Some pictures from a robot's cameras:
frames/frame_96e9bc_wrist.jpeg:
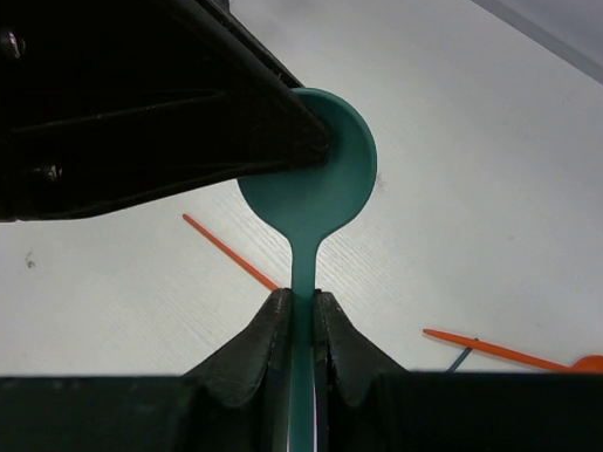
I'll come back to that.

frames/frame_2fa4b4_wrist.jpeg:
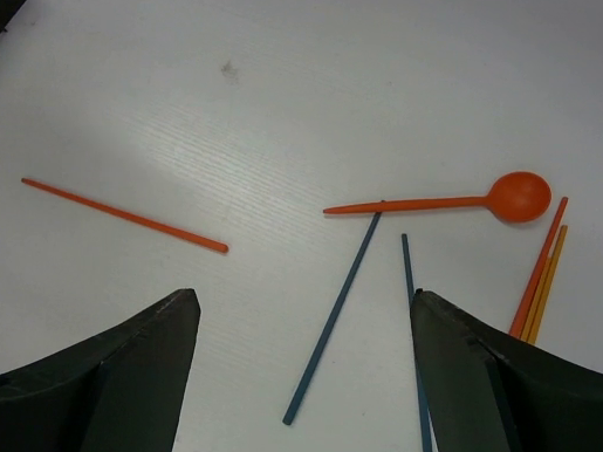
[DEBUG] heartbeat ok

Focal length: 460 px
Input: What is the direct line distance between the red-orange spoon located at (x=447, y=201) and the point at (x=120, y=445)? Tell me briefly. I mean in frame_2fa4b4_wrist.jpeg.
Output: Best guess: 320 mm.
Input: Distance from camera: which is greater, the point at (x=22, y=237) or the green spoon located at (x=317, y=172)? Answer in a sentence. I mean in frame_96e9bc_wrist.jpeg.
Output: The point at (x=22, y=237) is the farther one.
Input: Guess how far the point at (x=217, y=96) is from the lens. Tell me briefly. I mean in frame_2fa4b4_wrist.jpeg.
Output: Around 400 mm.
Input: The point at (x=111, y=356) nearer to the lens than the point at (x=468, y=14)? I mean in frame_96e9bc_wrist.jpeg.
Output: Yes.
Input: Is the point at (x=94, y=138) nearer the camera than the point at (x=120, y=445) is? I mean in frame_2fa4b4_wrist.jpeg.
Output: No.
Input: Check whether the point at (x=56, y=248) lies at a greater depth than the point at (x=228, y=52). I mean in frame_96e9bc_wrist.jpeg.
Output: Yes.
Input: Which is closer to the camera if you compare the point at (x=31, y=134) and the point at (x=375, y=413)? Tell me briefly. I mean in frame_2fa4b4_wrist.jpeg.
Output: Should be the point at (x=375, y=413).
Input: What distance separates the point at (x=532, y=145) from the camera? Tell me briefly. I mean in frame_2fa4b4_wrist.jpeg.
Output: Roughly 379 mm from the viewpoint.
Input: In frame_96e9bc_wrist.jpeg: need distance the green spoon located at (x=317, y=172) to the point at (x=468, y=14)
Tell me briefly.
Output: Roughly 507 mm in a straight line.
